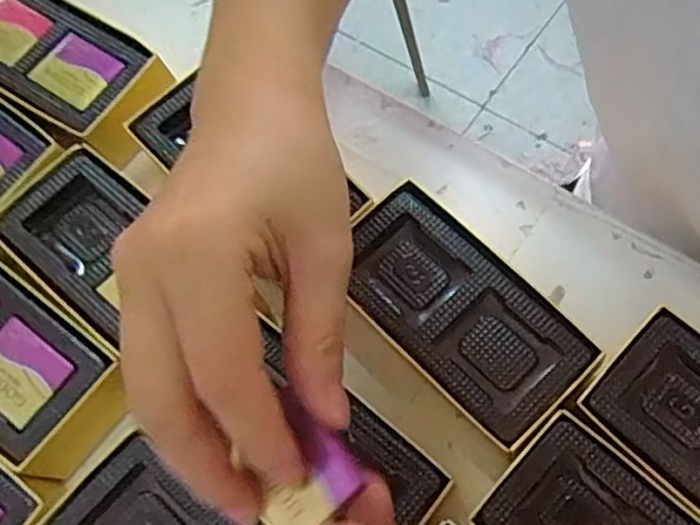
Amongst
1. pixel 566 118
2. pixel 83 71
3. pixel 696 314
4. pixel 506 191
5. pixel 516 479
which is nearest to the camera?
pixel 516 479

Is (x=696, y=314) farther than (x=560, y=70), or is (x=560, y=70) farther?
(x=560, y=70)

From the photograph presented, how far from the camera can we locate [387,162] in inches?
13.21

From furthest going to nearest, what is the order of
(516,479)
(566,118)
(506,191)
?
(566,118) > (506,191) > (516,479)

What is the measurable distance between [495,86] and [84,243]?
1.03m

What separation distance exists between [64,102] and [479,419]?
0.828 ft

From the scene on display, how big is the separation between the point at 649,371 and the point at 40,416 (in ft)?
0.80

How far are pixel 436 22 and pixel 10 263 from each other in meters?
1.12

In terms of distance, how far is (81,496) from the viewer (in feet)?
0.86

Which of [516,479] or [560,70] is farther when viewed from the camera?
[560,70]

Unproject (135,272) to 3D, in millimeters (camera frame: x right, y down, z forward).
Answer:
(-52, 3, 179)

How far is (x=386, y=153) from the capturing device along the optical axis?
33.7 cm

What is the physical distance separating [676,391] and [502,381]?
0.223 ft

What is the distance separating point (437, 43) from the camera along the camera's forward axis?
1277 mm

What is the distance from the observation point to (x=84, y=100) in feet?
1.15

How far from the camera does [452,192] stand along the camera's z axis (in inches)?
12.60

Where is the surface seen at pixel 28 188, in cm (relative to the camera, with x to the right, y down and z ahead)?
(-14.0, -3.1, 32.9)

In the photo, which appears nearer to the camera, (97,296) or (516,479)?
(516,479)

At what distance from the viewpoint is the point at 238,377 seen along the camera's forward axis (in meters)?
0.17

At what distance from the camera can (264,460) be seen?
0.18 meters

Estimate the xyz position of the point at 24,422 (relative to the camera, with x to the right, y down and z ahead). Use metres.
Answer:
(-0.126, 0.065, 0.283)

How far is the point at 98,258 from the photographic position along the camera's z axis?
0.31 metres

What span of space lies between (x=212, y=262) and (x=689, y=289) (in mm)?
214
